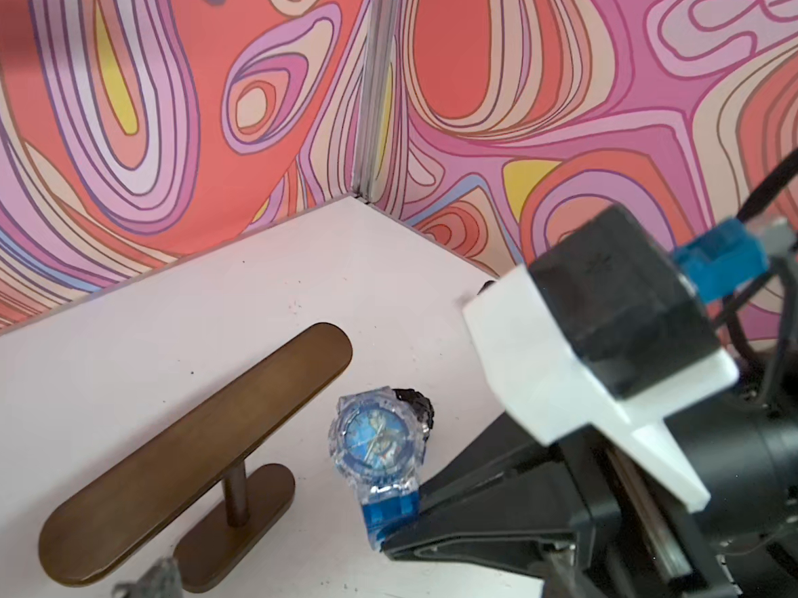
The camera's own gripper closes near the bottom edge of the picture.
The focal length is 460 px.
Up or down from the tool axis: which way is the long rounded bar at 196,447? Go down.
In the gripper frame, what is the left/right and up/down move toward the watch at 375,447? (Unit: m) You'd move 0.008 meters to the right and 0.034 meters down.
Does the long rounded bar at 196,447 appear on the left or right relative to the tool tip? Left.
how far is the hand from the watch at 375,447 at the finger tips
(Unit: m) roughly 0.086 meters
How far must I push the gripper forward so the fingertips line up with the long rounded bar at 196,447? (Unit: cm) 17.1 centimeters or so.
